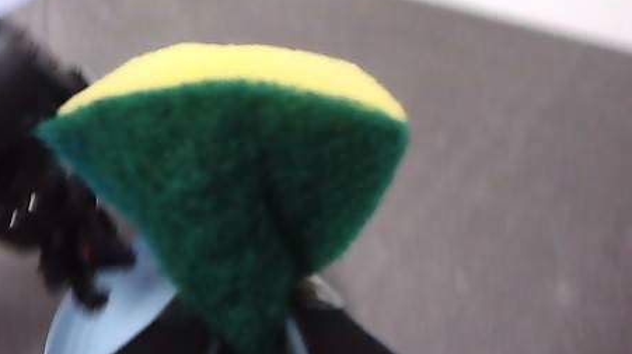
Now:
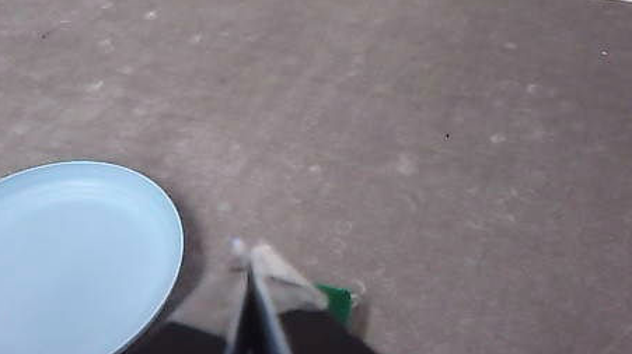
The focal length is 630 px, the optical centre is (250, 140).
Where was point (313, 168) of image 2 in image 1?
[459, 281]
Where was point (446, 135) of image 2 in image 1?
[614, 259]
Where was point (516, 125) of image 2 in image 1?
out of view
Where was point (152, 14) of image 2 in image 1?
hidden
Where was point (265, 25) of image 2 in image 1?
[413, 94]
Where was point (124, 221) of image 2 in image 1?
hidden
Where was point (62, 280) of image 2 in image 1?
out of view
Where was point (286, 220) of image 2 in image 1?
[428, 342]
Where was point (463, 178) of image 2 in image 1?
out of view
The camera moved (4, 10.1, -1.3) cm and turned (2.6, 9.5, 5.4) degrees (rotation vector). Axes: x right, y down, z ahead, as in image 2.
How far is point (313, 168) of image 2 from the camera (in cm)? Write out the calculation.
Same point in image 1: (459, 281)
Lens distortion: small
Without the rotation = (459, 281) rotated by (-2.6, -9.5, -5.4) degrees = (363, 290)
Parallax in y = 290 - 168 = 122 px
Pixels from centre = 290 - 140 = 150 px
Depth = (focal length · move down - pixels from centre · move ahead) / parallax = (630 · 10.1 - 150 · (-1.3)) / 122 = (6363 - (-195)) / 122 = 6558 / 122 = 53.8 cm
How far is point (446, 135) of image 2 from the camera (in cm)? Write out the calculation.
Same point in image 1: (614, 259)
Lens distortion: small
Without the rotation = (614, 259) rotated by (-2.6, -9.5, -5.4) degrees = (498, 251)
Parallax in y = 251 - 135 = 116 px
Pixels from centre = 251 - 140 = 111 px
Depth = (focal length · move down - pixels from centre · move ahead) / parallax = (630 · 10.1 - 111 · (-1.3)) / 116 = (6363 - (-144.3)) / 116 = 6507.3 / 116 = 56.1 cm
